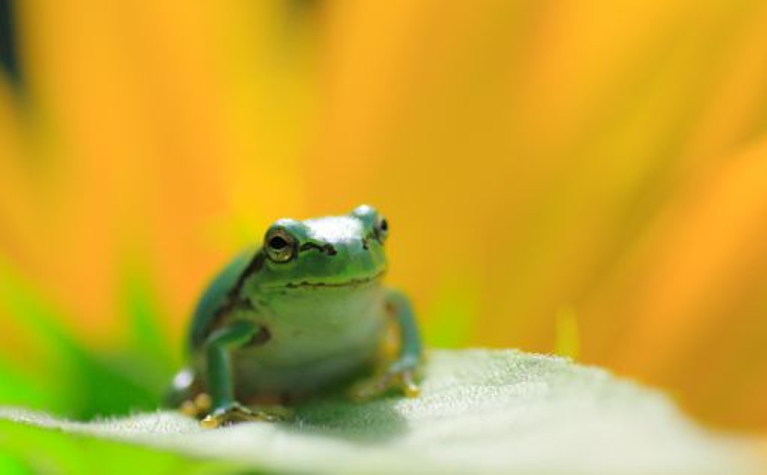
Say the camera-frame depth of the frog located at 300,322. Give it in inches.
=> Approx. 7 inches.
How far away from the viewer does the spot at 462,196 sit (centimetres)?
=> Approx. 19 centimetres.
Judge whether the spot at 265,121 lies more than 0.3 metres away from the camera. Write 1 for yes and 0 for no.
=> 0
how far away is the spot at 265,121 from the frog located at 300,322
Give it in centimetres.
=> Approx. 4 centimetres.
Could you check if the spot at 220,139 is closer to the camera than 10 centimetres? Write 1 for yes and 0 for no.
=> 0
